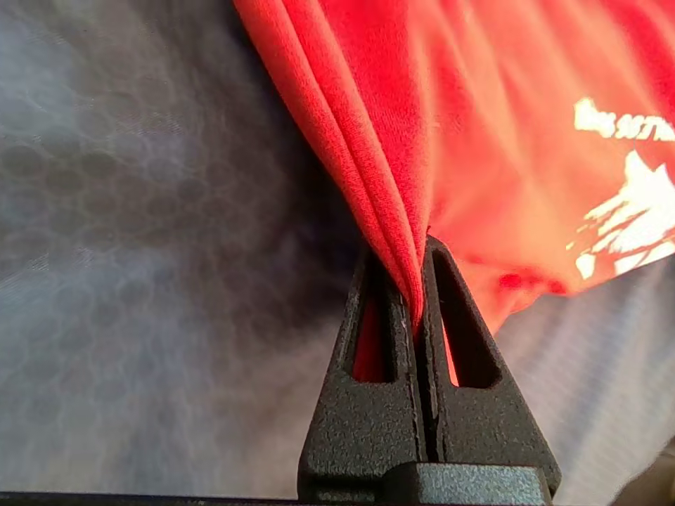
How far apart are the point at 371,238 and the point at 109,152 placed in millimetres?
57

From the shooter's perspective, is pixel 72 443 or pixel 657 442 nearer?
pixel 72 443

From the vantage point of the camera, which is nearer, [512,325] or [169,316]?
[169,316]

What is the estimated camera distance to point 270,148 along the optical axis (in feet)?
0.386

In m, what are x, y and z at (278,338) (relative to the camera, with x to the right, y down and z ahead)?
(-0.016, 0.023, 0.123)

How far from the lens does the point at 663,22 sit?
0.714ft

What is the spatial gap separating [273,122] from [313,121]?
22mm

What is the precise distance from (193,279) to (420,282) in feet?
0.172

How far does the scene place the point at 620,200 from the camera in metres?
0.212

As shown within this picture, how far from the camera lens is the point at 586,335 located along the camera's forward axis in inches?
9.33

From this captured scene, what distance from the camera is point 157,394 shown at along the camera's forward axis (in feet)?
0.344

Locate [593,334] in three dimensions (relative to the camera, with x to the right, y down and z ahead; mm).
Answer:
(141, 45, 242)

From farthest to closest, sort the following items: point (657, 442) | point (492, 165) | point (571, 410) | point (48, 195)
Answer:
point (657, 442)
point (571, 410)
point (492, 165)
point (48, 195)

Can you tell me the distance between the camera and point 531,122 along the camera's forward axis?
167 millimetres

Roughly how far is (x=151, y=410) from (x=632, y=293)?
275mm

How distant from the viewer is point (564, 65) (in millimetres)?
178

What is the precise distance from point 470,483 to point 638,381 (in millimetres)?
294

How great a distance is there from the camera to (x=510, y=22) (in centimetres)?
15.8

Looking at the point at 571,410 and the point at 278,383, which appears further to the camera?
the point at 571,410

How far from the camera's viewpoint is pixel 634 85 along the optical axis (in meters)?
0.212

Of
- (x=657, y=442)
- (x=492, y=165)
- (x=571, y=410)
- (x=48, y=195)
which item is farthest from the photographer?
(x=657, y=442)

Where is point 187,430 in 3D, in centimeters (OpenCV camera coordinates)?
(-3.5, 4.2, 10.9)

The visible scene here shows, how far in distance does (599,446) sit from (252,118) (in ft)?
0.902
